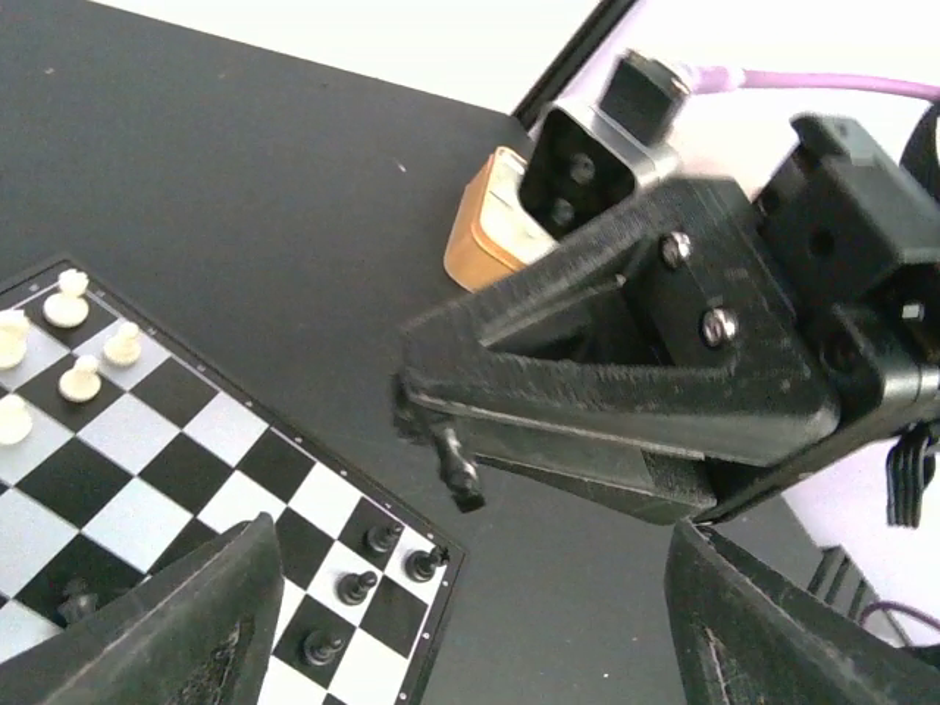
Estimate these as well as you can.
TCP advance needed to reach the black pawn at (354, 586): 0.134 m
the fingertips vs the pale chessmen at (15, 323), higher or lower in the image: Lower
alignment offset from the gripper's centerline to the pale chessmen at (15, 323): Left by 0.196 m and down by 0.020 m
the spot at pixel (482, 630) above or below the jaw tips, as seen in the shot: Below
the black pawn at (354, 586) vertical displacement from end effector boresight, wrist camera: Down by 0.154 m
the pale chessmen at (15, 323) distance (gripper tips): 0.247 m
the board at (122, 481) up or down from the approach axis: Down
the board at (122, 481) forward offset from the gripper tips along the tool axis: 0.133 m
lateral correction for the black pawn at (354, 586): Left by 0.061 m
